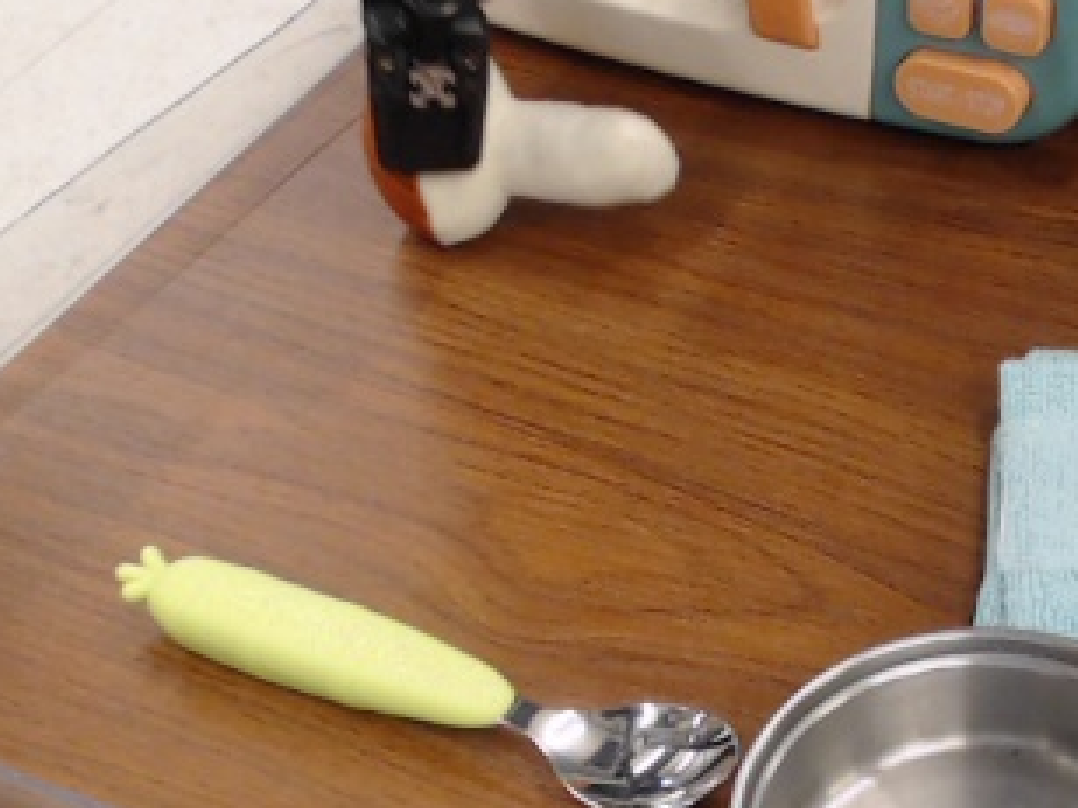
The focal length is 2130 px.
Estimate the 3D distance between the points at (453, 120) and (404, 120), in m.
0.01
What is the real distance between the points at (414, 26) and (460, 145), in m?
0.05
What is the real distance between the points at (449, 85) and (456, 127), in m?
0.03
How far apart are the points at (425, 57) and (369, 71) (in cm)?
1.7
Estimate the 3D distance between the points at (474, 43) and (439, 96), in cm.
1.5
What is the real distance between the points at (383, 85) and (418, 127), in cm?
2.5
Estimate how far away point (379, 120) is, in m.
0.52
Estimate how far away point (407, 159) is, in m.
0.54
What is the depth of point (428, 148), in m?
0.54
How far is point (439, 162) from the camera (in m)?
0.55
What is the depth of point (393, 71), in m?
0.51
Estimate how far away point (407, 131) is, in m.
0.54
